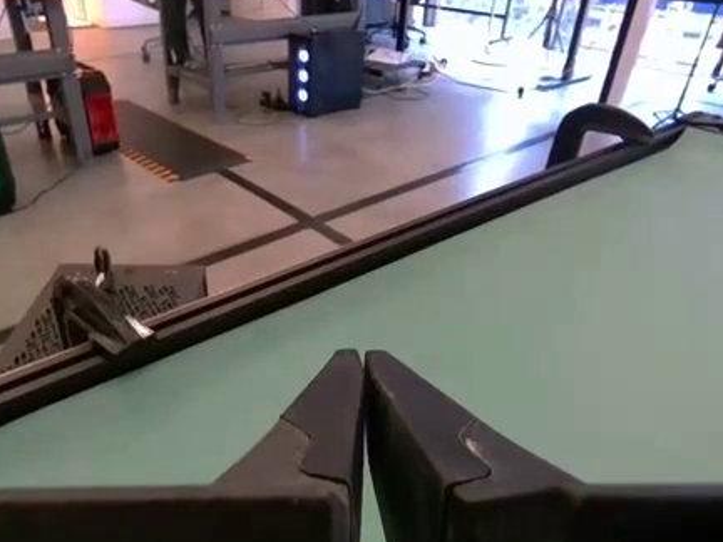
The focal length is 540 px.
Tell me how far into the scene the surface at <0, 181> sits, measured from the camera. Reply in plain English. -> I'd say 2.05 metres.
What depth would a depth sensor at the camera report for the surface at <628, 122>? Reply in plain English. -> It's 0.63 metres away.
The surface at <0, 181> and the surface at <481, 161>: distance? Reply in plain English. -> Straight line: 2.17 metres.
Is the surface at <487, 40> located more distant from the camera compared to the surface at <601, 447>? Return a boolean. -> true
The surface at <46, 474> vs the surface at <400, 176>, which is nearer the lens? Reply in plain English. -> The surface at <46, 474> is closest.
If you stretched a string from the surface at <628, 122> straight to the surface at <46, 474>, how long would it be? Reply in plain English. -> It comes to 0.65 metres.
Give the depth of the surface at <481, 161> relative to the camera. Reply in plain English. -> 2.77 metres from the camera.
